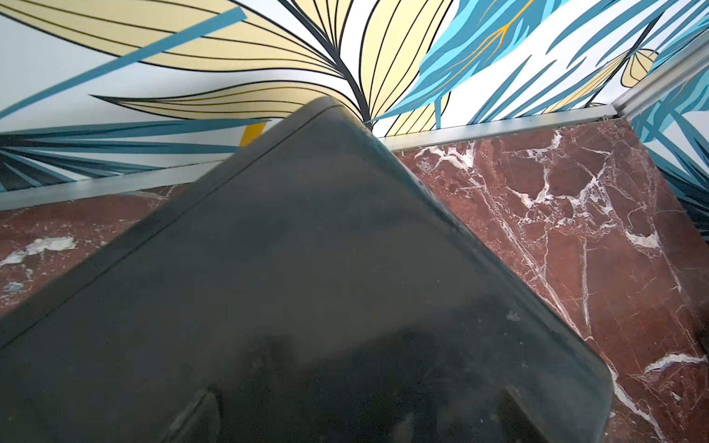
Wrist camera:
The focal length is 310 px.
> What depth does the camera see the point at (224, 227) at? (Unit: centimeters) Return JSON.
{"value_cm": 12.2}
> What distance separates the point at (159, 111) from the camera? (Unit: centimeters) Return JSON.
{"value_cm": 27.3}
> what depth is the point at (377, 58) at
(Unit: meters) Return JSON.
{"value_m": 0.306}
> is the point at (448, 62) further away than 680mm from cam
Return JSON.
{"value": false}
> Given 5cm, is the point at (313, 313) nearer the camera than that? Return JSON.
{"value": false}
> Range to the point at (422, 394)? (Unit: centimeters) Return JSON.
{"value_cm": 11.5}
